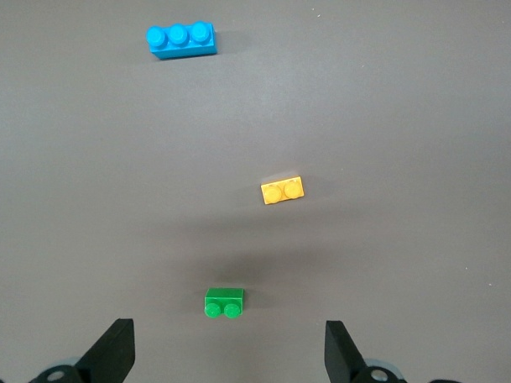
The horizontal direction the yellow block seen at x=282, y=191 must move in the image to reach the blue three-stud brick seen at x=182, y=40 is left.
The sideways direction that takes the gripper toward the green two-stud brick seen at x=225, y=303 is left.
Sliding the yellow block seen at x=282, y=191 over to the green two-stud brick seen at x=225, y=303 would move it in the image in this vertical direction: down.
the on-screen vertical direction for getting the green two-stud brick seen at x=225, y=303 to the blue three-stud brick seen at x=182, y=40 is up
